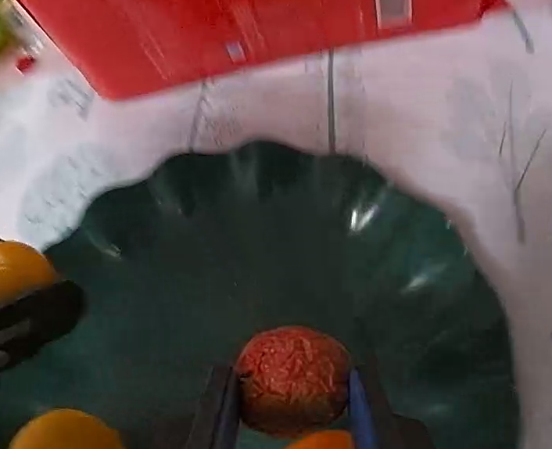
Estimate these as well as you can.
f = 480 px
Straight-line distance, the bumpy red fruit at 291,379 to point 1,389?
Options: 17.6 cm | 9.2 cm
17.6 cm
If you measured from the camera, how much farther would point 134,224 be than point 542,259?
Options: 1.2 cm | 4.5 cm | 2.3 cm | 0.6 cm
4.5 cm
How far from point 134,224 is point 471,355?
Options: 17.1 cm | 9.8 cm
17.1 cm
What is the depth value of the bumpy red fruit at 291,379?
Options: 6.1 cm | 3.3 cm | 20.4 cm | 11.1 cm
11.1 cm
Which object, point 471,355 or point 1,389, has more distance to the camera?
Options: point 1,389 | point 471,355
point 1,389
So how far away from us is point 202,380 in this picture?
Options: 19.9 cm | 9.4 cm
19.9 cm
